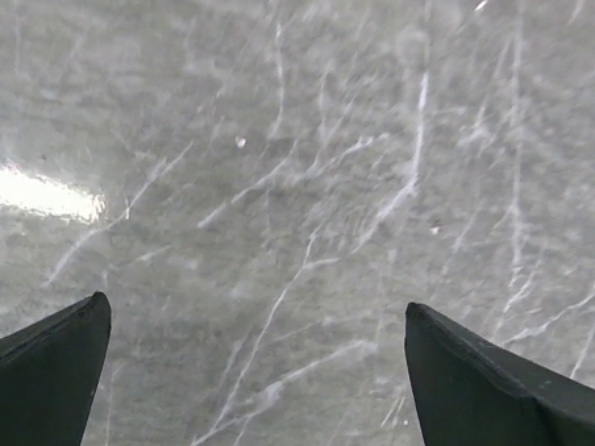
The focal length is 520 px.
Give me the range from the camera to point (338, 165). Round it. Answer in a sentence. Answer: Its depth is about 40 centimeters.
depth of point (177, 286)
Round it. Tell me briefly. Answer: Maybe 34 centimeters.
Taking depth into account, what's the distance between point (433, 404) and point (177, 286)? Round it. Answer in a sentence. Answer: That's roughly 25 centimeters.
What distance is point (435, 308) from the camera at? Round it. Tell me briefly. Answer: 43 centimeters from the camera.
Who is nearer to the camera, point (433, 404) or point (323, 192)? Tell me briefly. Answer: Looks like point (433, 404).
